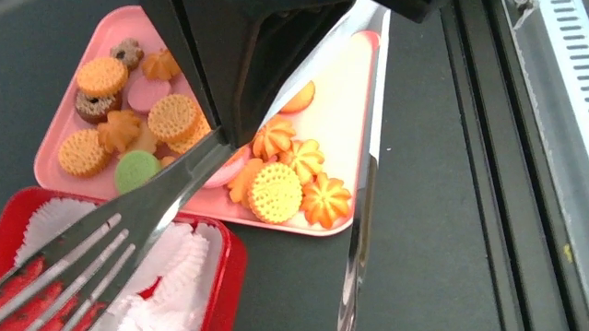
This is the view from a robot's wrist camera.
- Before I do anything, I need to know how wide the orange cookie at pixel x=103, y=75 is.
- 49 millimetres
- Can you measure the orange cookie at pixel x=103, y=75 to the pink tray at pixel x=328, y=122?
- 221 millimetres
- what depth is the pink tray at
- 361 millimetres
